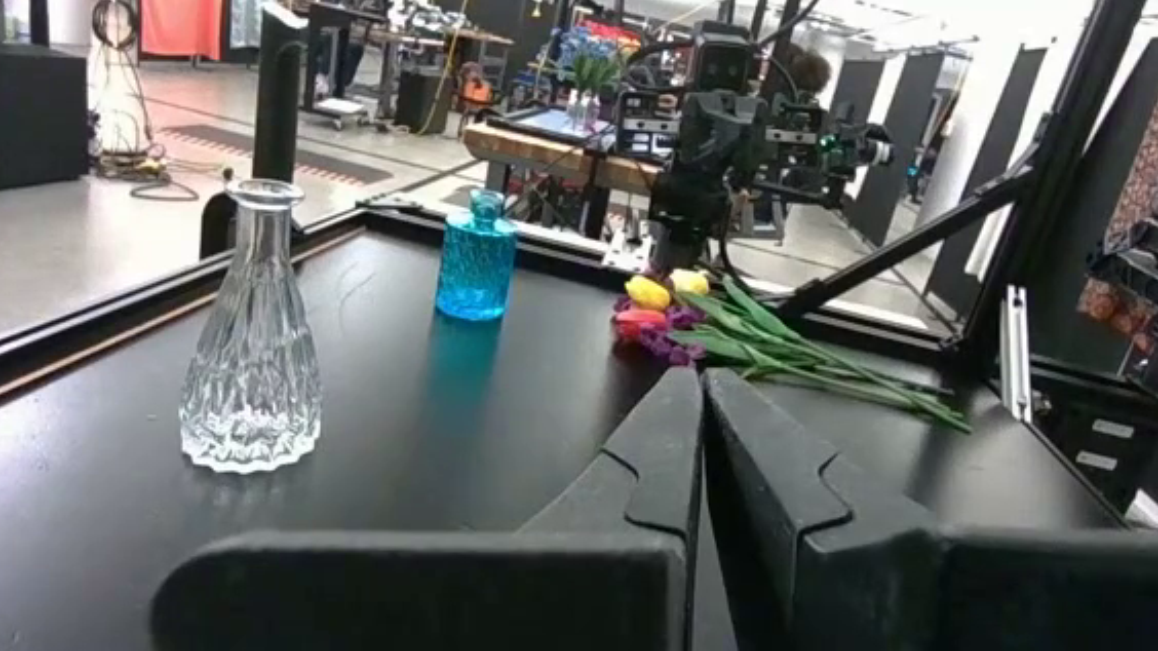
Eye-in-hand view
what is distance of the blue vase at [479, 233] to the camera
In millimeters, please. 577mm
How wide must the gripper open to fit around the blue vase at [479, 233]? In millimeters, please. 59mm
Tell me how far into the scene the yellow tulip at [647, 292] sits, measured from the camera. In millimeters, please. 658mm
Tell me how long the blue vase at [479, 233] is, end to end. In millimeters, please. 115mm
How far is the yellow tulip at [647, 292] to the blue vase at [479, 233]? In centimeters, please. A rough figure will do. 18cm
